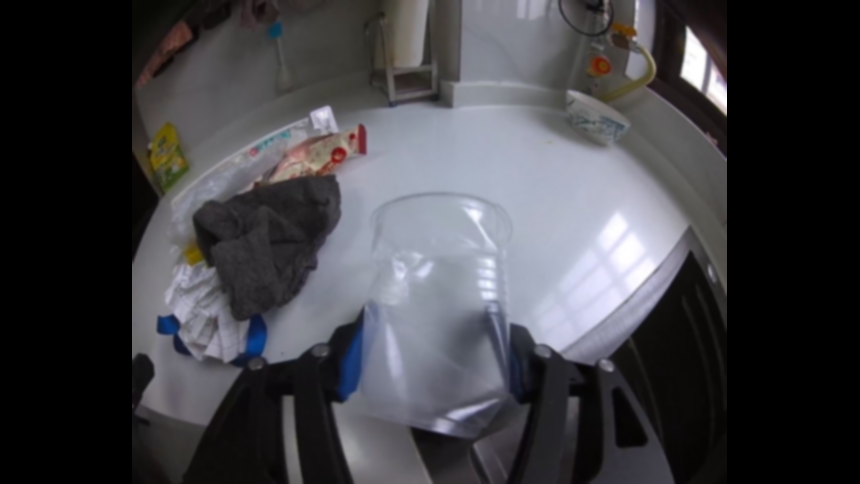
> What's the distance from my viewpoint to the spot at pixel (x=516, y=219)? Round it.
16 cm.
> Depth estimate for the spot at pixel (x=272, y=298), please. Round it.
9 cm.
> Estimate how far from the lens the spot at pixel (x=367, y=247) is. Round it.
15 cm.
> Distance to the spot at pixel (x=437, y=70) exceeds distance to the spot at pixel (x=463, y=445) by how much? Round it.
19 cm.
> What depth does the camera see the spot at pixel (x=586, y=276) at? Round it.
14 cm.
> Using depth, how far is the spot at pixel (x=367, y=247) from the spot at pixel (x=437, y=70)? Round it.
32 cm.
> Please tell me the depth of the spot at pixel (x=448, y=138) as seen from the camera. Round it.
23 cm.
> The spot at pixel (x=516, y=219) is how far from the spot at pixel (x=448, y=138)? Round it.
13 cm.
